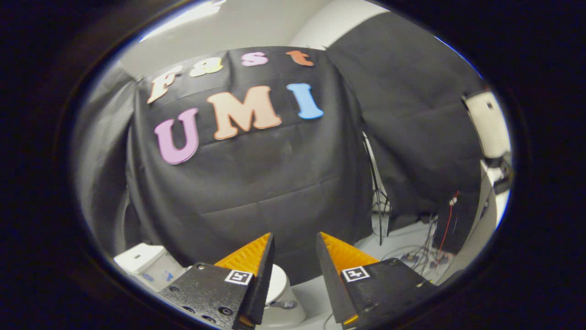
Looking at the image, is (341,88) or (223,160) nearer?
(223,160)

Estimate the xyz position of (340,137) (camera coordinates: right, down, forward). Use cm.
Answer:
(26.5, -21.2, 86.4)

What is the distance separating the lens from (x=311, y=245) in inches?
30.85

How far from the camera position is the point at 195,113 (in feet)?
2.290

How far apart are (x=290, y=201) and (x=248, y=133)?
482 millimetres

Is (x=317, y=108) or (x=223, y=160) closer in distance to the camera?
(x=223, y=160)

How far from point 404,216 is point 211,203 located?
4.727 ft

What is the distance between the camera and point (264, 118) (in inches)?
31.17

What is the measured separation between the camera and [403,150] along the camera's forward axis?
78.2cm

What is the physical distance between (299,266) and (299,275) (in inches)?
4.28

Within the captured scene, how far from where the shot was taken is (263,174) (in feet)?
2.481

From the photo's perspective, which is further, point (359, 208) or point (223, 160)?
point (359, 208)

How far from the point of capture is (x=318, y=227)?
0.805m

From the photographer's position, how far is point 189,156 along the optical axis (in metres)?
0.666

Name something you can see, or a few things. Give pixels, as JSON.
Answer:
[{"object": "toilet", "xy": [279, 293]}, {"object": "white box", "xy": [146, 265]}]

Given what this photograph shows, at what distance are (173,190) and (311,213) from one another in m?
0.831

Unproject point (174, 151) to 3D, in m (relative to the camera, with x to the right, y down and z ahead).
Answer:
(-0.730, -0.115, 0.644)

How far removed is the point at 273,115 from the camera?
806mm
